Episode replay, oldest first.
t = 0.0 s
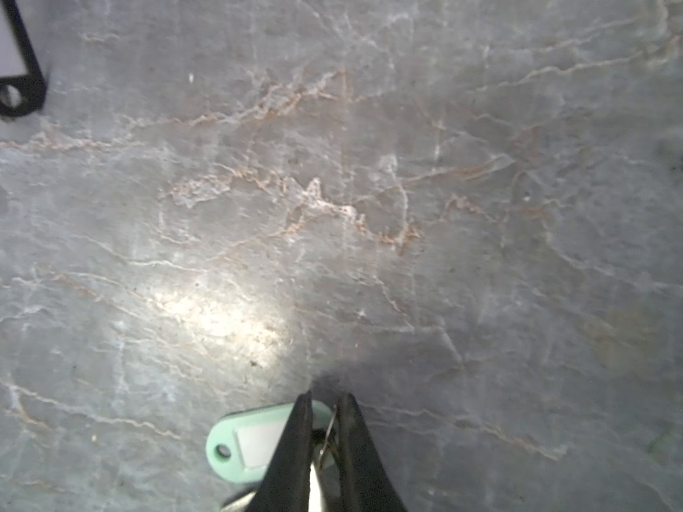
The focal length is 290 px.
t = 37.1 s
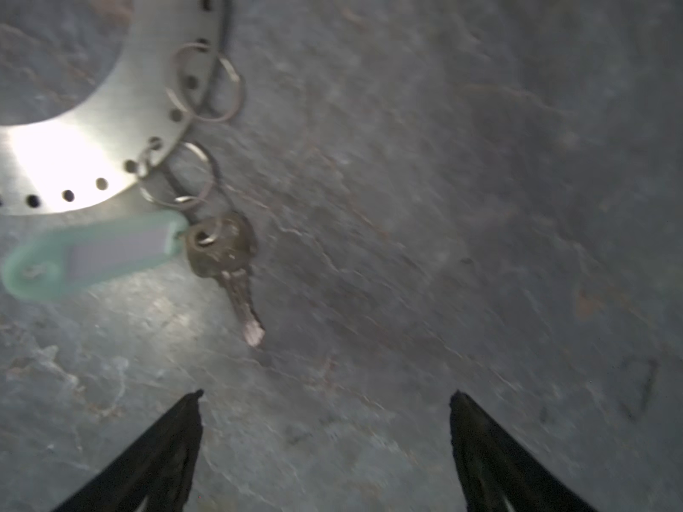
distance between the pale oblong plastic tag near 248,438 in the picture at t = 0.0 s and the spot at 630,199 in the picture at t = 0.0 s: 5.5 in.
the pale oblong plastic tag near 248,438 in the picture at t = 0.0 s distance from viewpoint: 3.9 in.
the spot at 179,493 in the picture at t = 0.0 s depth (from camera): 4.1 in.
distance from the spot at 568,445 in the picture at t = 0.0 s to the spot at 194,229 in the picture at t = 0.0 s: 5.4 in.
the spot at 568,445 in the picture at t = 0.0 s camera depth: 3.8 in.
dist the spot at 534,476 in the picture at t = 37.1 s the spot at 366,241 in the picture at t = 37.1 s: 3.2 in.
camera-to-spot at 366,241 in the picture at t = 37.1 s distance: 4.9 in.
